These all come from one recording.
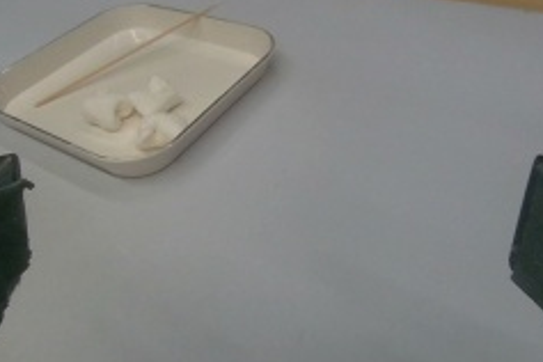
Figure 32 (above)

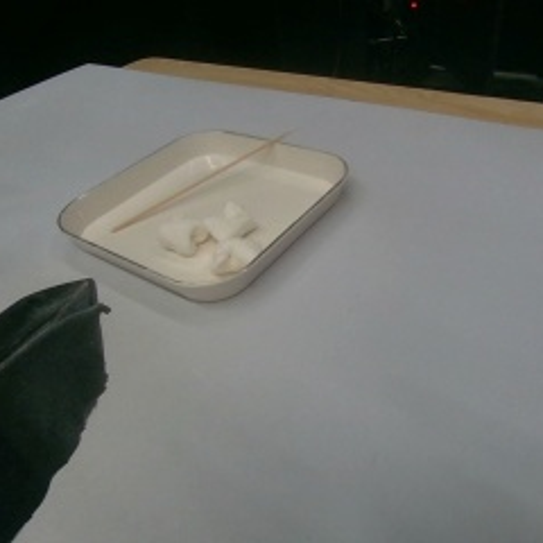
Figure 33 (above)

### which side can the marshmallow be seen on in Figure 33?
left

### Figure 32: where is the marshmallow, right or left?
left

